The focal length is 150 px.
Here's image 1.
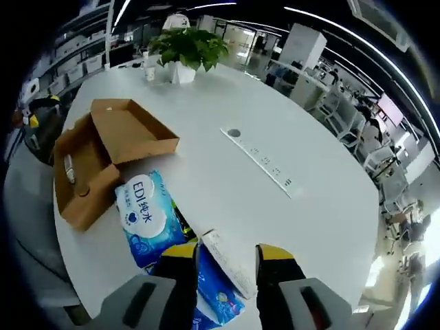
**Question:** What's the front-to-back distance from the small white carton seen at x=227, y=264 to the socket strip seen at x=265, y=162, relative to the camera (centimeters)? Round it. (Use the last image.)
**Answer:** 21cm

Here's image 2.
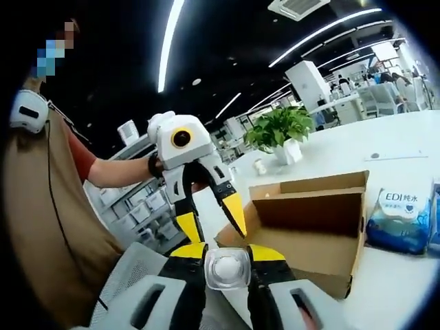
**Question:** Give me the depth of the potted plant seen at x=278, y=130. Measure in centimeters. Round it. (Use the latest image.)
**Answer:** 63cm

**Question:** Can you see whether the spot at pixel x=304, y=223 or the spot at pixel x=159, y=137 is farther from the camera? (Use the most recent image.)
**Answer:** the spot at pixel x=304, y=223

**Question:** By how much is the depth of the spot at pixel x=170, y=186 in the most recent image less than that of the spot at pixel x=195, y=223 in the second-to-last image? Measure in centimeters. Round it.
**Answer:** 7cm

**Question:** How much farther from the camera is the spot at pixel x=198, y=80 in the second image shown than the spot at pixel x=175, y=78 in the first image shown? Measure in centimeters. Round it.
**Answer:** 238cm

